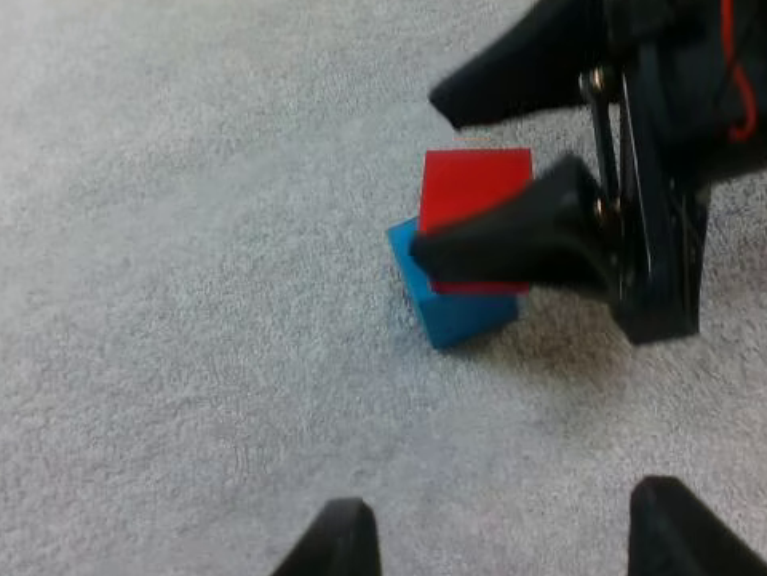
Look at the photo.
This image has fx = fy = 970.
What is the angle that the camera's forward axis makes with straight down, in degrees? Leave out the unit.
35

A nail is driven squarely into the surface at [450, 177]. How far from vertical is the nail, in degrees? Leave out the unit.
4

